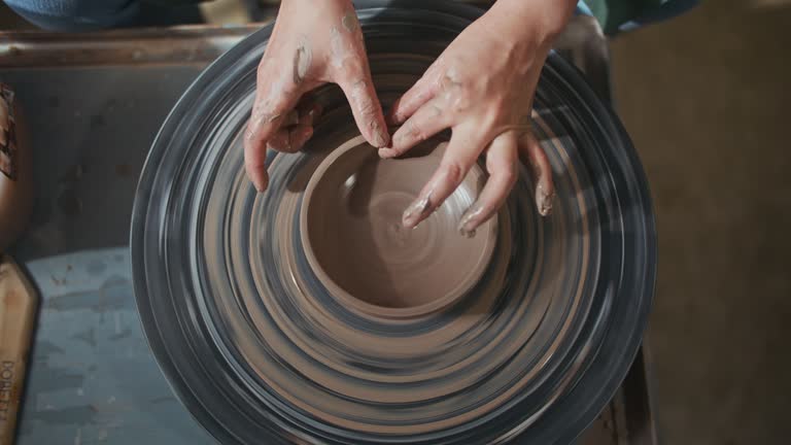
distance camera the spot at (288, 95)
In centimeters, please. Roughly 46.5 centimeters from the viewpoint.
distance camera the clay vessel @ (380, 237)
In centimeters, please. Roughly 50.7 centimeters from the viewpoint.
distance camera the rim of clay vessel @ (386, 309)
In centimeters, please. Roughly 45.2 centimeters from the viewpoint.
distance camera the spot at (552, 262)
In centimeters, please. Roughly 48.6 centimeters from the viewpoint.
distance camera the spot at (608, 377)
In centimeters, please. Roughly 47.2 centimeters from the viewpoint.
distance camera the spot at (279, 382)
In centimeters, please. Roughly 46.8 centimeters from the viewpoint.
